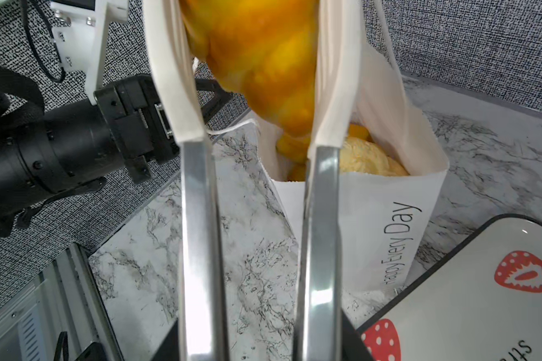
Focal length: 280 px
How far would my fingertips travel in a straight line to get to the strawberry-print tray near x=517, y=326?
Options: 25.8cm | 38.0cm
38.0cm
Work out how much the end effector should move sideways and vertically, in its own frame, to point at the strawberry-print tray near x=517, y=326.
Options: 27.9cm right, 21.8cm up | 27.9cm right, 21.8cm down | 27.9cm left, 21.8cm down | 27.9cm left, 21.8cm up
27.9cm right, 21.8cm down
